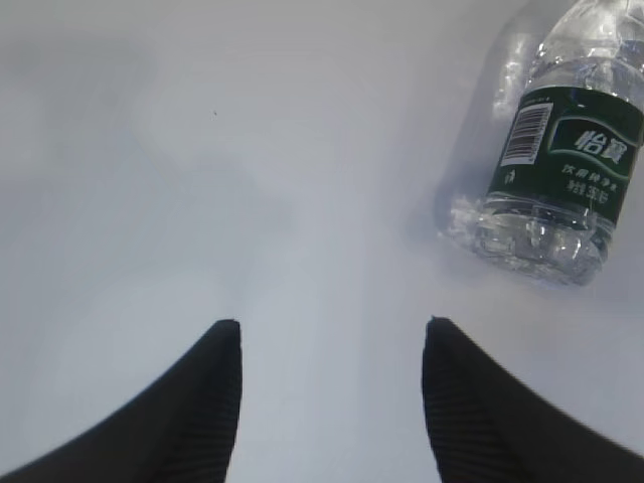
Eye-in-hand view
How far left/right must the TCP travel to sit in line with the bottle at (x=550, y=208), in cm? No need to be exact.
10 right
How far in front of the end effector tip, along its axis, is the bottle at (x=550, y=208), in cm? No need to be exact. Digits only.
11
